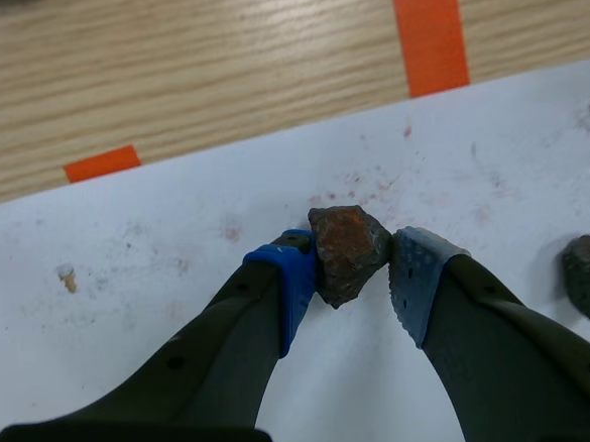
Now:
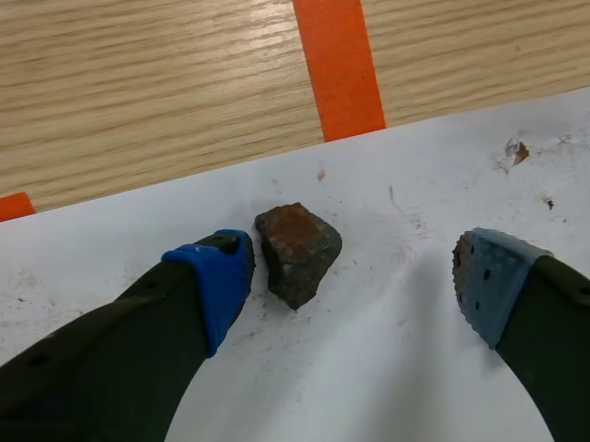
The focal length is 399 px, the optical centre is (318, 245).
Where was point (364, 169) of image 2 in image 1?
[448, 125]
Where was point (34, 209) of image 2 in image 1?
[140, 161]
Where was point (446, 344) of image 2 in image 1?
hidden
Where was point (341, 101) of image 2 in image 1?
[428, 57]
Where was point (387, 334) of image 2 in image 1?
hidden
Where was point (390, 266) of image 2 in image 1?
[468, 223]
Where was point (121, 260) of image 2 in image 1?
[217, 211]
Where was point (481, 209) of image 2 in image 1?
[560, 167]
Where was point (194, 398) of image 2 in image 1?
hidden
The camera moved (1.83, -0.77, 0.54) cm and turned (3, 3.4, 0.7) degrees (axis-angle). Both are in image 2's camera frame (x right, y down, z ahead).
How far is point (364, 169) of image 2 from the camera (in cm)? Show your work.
Same point in image 1: (448, 125)
Lens distortion: small
Corrected for the turn = (448, 125) rotated by (-3, -3.4, -0.7) degrees = (419, 148)
Parallax in x = 419 - 364 = 55 px
Pixels from centre = 419 - 318 = 101 px
Depth = (focal length · move right - pixels from centre · move ahead) / parallax = (399 · 1.83 - 101 · 0.54) / 55 = (730.17 - 54.54) / 55 = 675.63 / 55 = 12.3 cm
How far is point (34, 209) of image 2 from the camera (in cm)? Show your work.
Same point in image 1: (140, 161)
Lens distortion: small
Corrected for the turn = (140, 161) rotated by (-3, -3.4, -0.7) degrees = (112, 183)
Parallax in x = 112 - 34 = 78 px
Pixels from centre = 112 - 318 = -206 px
Depth = (focal length · move right - pixels from centre · move ahead) / parallax = (399 · 1.83 - (-206) · 0.54) / 78 = (730.17 - (-111.24)) / 78 = 841.41 / 78 = 10.8 cm
